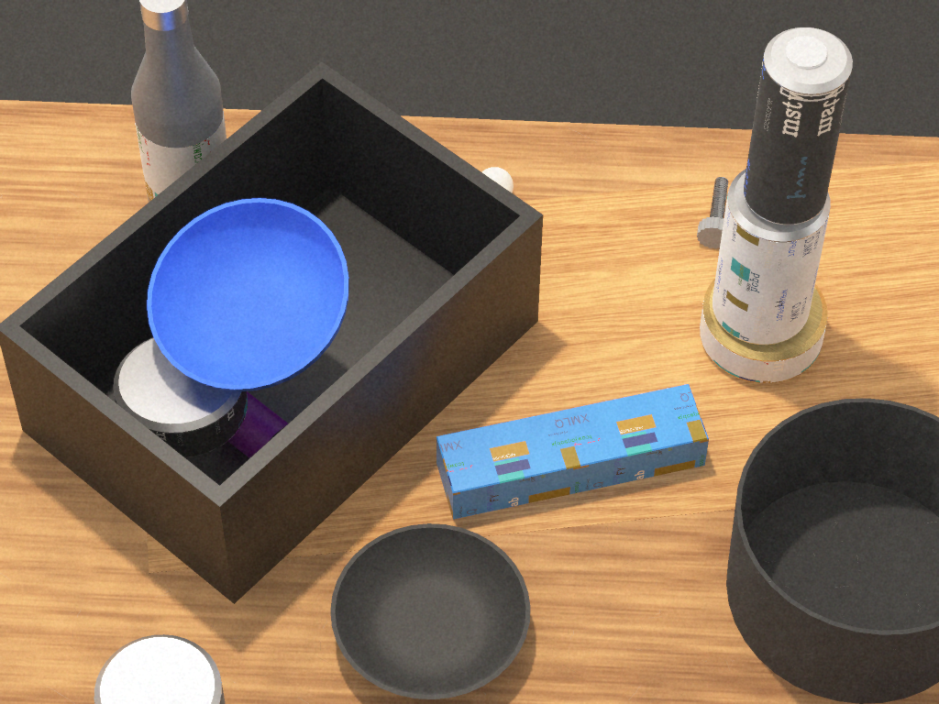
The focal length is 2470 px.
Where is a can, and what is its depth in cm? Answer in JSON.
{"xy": [796, 130], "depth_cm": 148.8}
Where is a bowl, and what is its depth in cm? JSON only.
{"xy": [430, 611], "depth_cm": 158.1}
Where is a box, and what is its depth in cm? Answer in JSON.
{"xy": [571, 451], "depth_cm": 161.5}
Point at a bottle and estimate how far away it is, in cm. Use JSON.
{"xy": [173, 97], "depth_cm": 162.5}
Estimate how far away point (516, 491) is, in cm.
161.6
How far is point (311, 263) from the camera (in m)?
1.62
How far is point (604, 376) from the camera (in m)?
1.69
